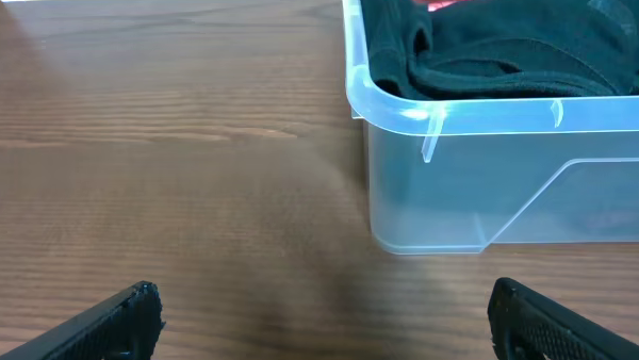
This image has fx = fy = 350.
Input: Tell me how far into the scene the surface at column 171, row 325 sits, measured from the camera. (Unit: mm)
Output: 214 millimeters
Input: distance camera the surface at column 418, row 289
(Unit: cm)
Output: 22.2 centimeters
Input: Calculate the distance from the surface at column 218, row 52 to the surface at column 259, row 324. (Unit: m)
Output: 0.334 meters
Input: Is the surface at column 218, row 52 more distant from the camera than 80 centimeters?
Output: no
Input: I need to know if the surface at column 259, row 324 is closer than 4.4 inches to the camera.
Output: no
